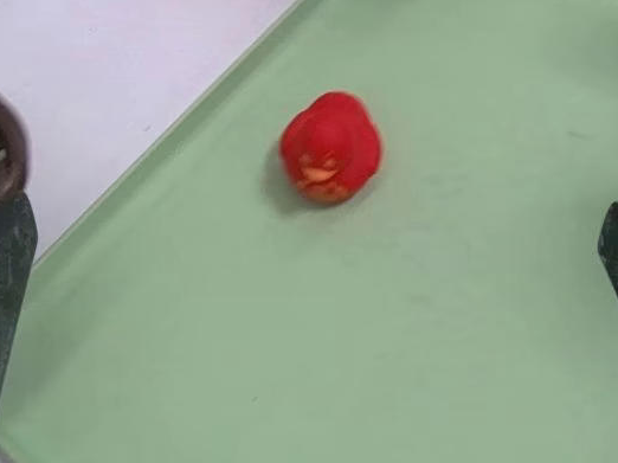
The red rubber duck — how wide is it in reality?
Approximately 45 millimeters.
